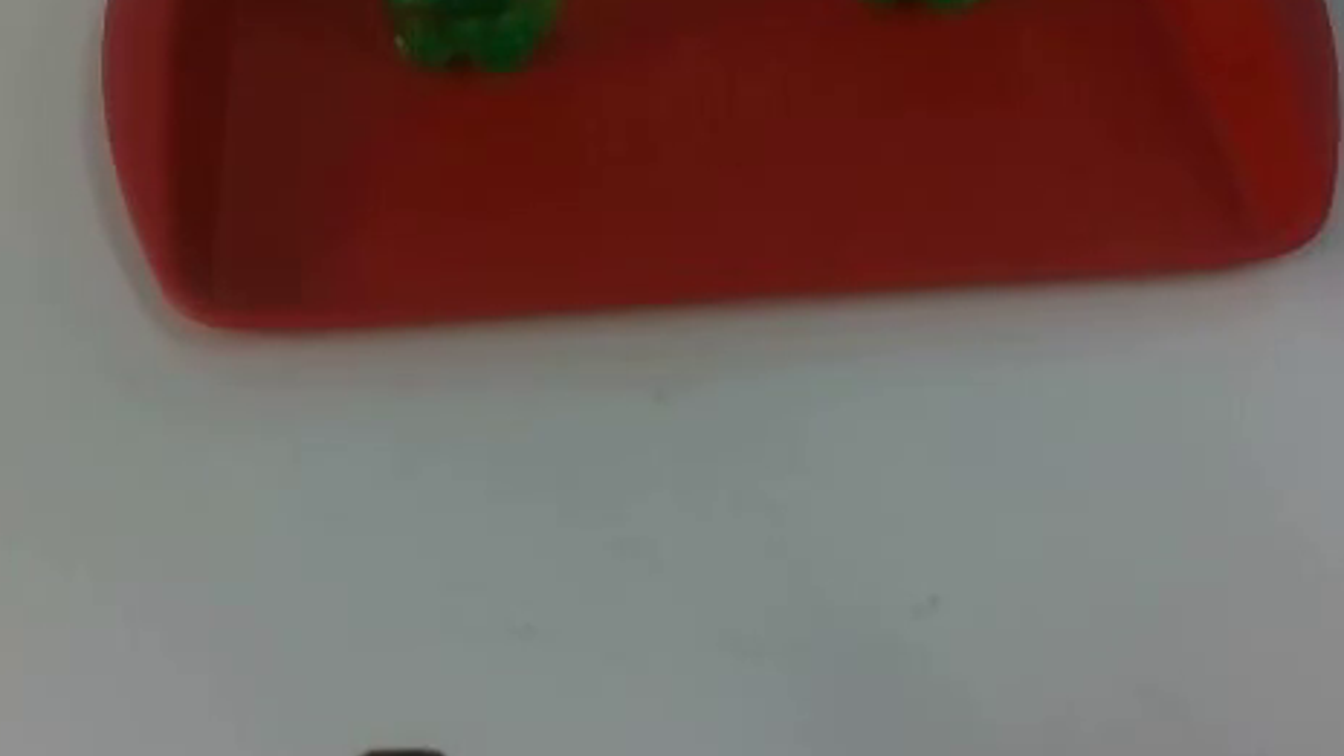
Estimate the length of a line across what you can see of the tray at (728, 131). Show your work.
True size ≈ 37.8 cm
Edge pixels: (104, 85), (1321, 4)
Size in the image = sqrt((1321 - 104)^2 + (85 - 4)^2) = 1220 px
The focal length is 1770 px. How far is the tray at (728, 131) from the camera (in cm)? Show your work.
Distance from the camera = focal length * true size / size in the image = 1770 * 37.8 / 1220 = 54.8 cm
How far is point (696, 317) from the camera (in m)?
0.520
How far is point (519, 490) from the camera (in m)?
0.484
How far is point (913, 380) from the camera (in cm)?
50.2
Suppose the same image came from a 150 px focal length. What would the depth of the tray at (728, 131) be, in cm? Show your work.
Distance from the camera = focal length * true size / size in the image = 150 * 37.8 / 1220 = 4.6 cm
